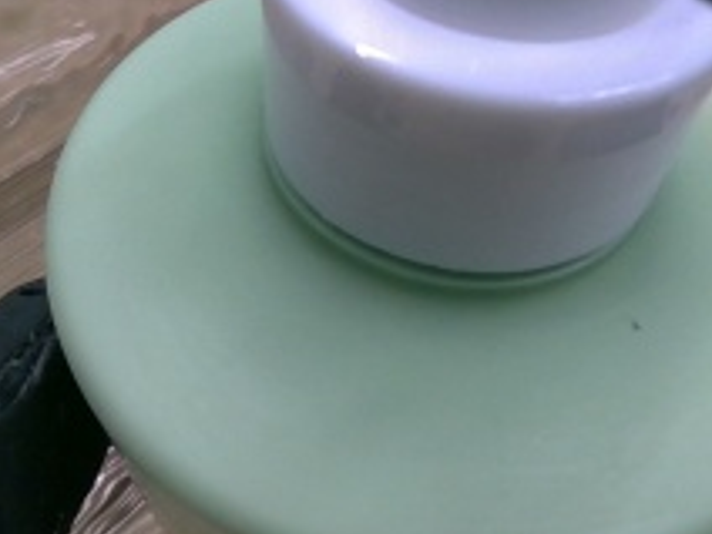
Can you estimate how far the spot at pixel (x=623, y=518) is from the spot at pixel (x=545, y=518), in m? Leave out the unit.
0.006

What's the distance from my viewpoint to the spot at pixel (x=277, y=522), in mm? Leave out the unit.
54

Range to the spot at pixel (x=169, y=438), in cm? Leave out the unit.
5.6

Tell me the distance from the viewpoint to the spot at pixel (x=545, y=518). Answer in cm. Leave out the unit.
5.4

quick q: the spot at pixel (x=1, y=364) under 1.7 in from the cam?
No.

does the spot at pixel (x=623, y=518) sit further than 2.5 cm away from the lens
Yes.

